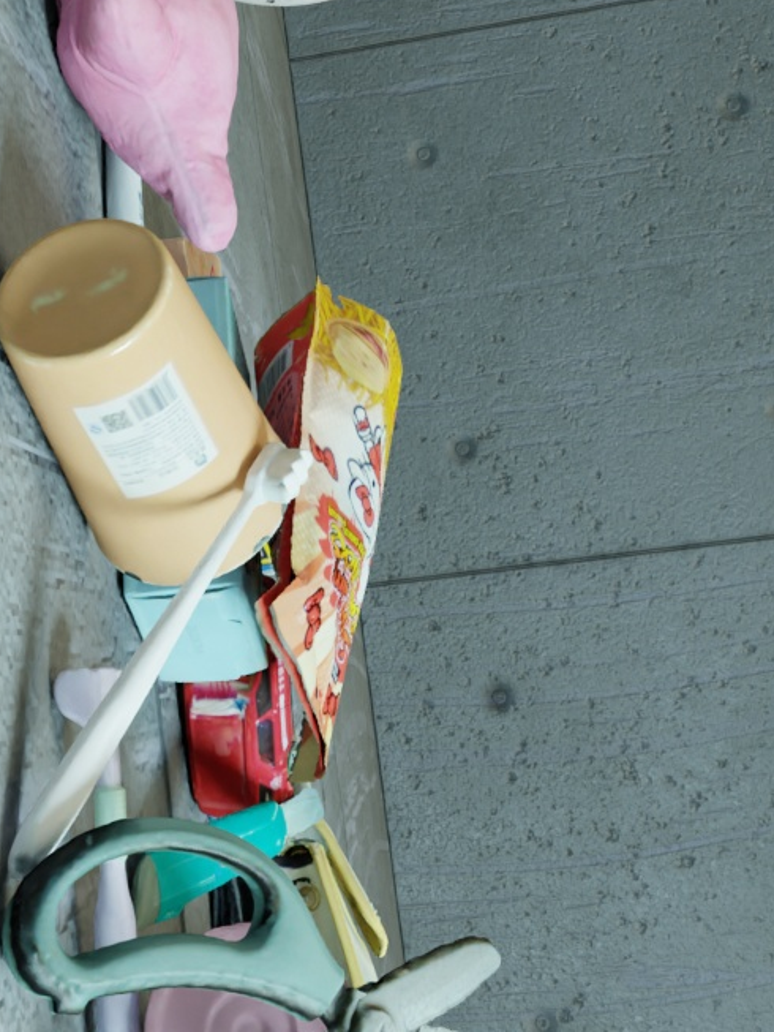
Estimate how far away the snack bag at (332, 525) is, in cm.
64.6
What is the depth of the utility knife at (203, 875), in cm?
61.3
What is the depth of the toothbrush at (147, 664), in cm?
44.2
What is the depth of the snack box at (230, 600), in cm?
64.9
